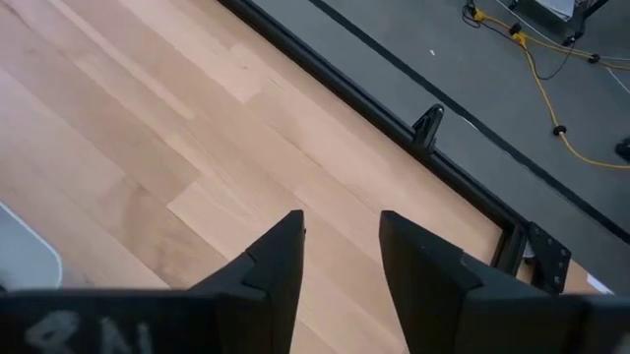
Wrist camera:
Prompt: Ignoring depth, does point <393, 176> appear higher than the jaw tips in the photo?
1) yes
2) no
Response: 1

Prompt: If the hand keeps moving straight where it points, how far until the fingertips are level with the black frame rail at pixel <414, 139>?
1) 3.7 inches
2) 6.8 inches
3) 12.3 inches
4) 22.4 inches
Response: 3

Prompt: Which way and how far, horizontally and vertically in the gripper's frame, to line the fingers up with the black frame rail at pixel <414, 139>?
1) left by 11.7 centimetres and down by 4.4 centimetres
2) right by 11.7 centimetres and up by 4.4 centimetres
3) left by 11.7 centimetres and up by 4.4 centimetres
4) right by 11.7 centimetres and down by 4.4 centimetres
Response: 4

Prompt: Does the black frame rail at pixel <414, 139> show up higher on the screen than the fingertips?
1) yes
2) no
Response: 1

